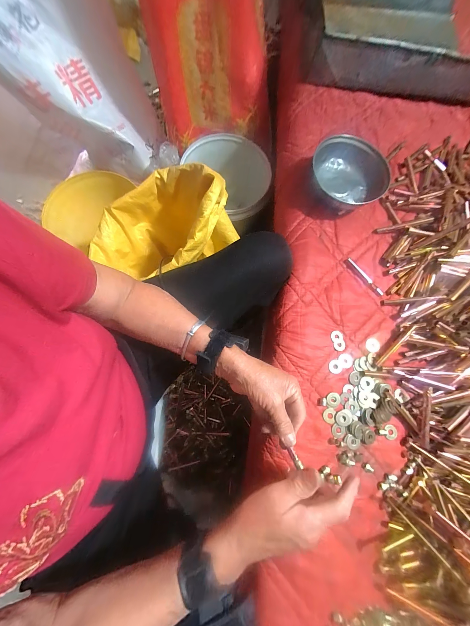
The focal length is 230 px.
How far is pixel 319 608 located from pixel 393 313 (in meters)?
0.44

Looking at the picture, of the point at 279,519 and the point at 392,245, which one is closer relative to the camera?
the point at 279,519

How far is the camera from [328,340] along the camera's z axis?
389 millimetres

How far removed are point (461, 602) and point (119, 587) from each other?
1.356 feet

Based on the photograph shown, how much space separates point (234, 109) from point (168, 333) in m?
0.71

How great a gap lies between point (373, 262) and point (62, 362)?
1.631 feet

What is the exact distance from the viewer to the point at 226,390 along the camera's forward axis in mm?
668

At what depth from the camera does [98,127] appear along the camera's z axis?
0.68 m

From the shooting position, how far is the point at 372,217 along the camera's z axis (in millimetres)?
450

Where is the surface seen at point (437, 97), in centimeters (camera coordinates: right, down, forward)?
(45.6, -48.5, 51.9)

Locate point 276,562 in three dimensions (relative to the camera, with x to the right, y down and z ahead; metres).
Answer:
(0.057, 0.341, 0.315)

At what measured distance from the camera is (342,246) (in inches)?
16.96

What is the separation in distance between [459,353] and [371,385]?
0.14m

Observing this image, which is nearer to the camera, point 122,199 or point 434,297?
point 434,297

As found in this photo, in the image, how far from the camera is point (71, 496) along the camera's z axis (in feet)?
0.71

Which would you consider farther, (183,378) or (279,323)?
(183,378)

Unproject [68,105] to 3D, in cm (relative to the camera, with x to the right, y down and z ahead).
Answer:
(-45.8, -57.2, 63.4)

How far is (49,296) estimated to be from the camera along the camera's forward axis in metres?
0.21

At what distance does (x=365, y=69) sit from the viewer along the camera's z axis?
0.46 metres

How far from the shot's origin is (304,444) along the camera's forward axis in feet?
1.15

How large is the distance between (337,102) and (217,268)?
498mm

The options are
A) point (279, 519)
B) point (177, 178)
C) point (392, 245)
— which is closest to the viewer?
point (279, 519)

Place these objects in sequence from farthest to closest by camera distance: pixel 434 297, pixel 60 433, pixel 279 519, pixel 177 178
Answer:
pixel 177 178, pixel 434 297, pixel 279 519, pixel 60 433
